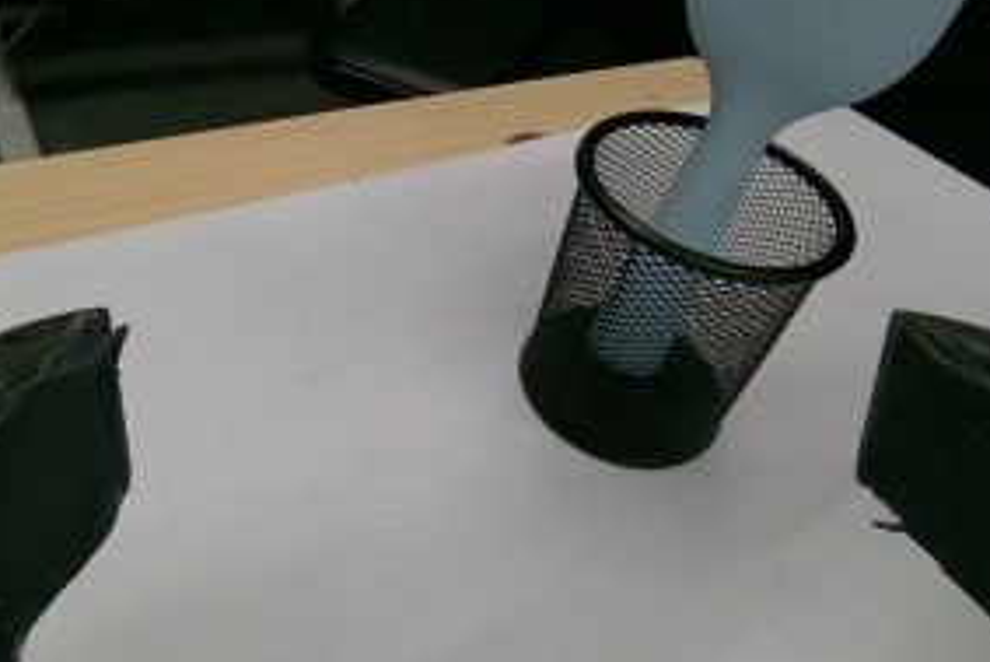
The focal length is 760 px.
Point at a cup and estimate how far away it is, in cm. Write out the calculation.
Position in the image: (662, 316)
Edge pixels: (572, 218), (763, 359)
Size in pixels = √((763 - 572)² + (359 - 218)²) = 237 px
Actual size ≈ 7.8 cm
Depth = focal length × actual size / size in pixels = 760 × 7.8 / 237 = 25.0 cm
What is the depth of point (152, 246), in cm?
32.5
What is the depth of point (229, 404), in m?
0.271
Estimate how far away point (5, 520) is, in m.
0.067
